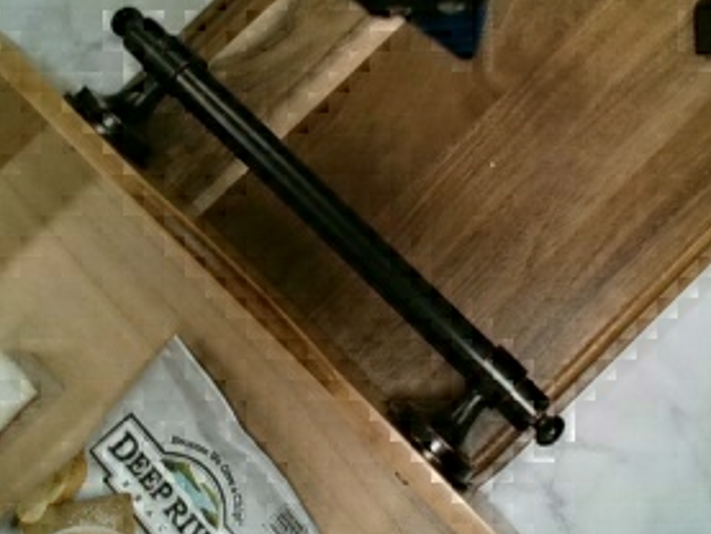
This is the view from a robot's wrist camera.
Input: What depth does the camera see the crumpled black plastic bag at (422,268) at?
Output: Not in this picture
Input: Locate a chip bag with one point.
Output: (198,489)
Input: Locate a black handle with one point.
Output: (324,224)
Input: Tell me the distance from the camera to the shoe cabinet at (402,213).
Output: Not in the image
